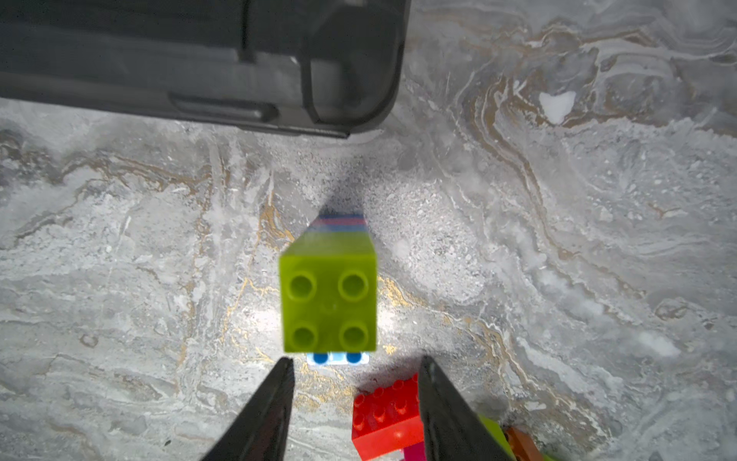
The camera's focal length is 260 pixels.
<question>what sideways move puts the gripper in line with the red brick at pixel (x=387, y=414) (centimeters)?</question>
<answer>2.0 to the right</answer>
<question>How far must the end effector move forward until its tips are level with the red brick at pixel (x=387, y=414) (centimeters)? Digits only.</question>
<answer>4.3</answer>
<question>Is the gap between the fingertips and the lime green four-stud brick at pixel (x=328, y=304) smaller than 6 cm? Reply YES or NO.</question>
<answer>YES</answer>
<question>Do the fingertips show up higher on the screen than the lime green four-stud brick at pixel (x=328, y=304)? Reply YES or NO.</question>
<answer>NO</answer>
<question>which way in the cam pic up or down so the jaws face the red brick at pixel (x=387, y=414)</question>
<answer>down</answer>
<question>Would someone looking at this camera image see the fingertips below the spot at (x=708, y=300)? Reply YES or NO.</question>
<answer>YES</answer>
